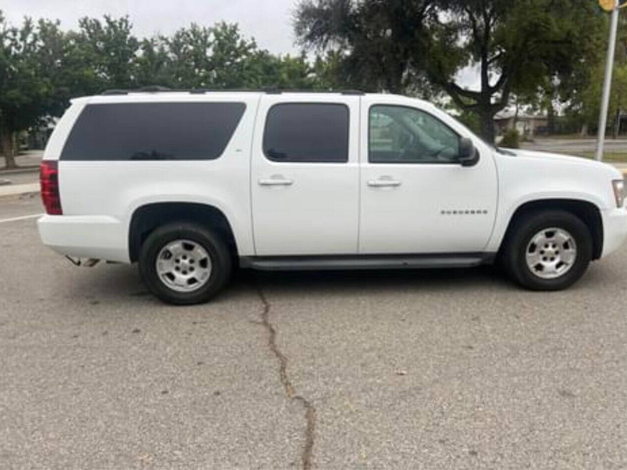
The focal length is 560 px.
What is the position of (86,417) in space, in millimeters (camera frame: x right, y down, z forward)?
(-1267, 1024, 3146)

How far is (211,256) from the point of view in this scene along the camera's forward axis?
4964 mm

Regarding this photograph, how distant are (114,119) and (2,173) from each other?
77.1ft

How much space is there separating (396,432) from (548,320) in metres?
2.19

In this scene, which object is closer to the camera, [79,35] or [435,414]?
[435,414]

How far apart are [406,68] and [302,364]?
1875 cm

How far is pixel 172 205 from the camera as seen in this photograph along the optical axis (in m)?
4.88

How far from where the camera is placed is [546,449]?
280 centimetres

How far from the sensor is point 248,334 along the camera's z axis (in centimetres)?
432

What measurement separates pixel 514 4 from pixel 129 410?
19.2m

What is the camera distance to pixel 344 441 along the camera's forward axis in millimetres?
2887

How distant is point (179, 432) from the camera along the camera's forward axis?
2990 millimetres

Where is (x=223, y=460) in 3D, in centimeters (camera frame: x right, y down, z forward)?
(-44, 110, 275)

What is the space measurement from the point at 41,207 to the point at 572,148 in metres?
33.4

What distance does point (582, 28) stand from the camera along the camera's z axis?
18801 millimetres

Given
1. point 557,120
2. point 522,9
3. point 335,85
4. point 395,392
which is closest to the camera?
point 395,392

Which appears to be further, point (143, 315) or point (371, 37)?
point (371, 37)

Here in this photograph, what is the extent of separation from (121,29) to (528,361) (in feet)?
103

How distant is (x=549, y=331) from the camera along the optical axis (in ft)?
14.1

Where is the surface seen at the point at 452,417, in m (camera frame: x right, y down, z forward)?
(0.77, 1.01, 3.10)

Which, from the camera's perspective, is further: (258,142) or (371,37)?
(371,37)

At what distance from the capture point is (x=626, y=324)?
442cm

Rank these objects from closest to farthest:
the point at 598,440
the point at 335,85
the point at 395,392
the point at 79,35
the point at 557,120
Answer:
1. the point at 598,440
2. the point at 395,392
3. the point at 335,85
4. the point at 79,35
5. the point at 557,120
